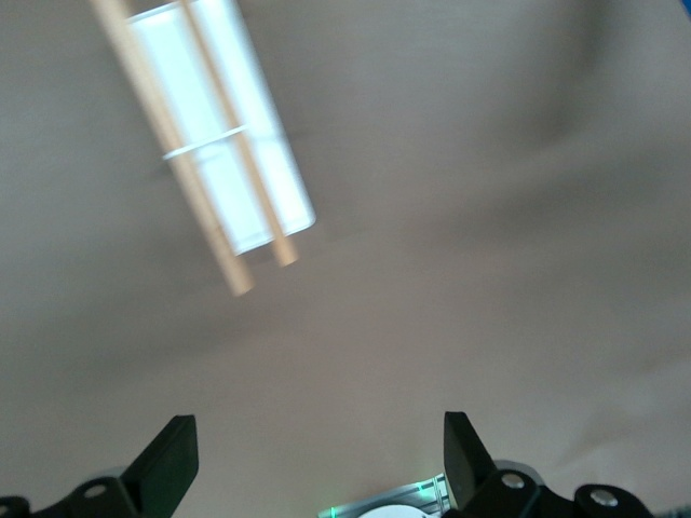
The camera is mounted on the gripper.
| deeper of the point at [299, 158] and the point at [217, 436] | the point at [217, 436] |
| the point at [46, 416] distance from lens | 48.5 cm |
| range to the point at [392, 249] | 48.9 cm |
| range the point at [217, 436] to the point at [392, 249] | 32.5 cm |
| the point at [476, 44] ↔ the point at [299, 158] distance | 22.0 cm |
